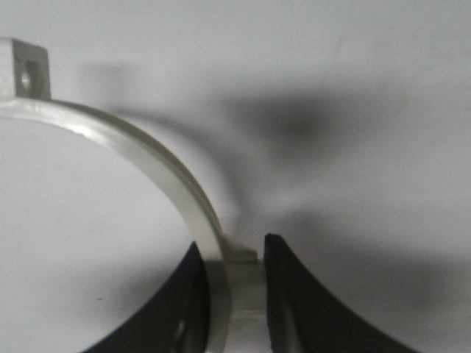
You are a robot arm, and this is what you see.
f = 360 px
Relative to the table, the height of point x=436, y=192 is 0.000 metres.
